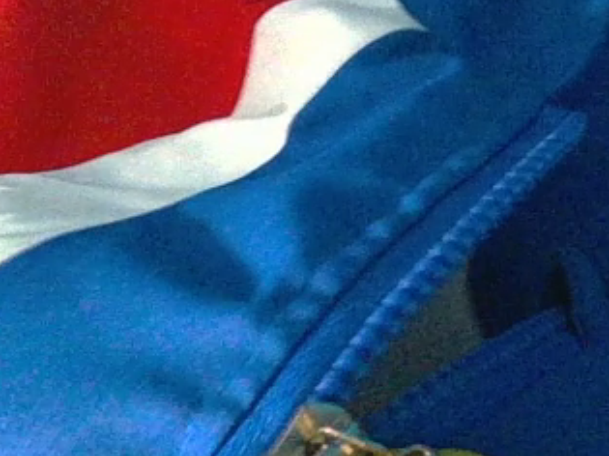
Depth comparison of the surface at (559,227) and the surface at (144,84): the farther is the surface at (144,84).
The Euclidean distance from the surface at (352,451) to the surface at (136,165) measures 15.5cm.
As the crow flies, the surface at (559,227) to the surface at (202,76) is 11.9cm.
The surface at (242,22) has a depth from the camera of 24.4cm.
The direct distance between the surface at (144,84) and the surface at (242,22) works out to 3.6cm.
The distance between the lens and the surface at (136,165) is 22.4cm.
In camera coordinates, the surface at (22,2) has a depth of 26.0cm.
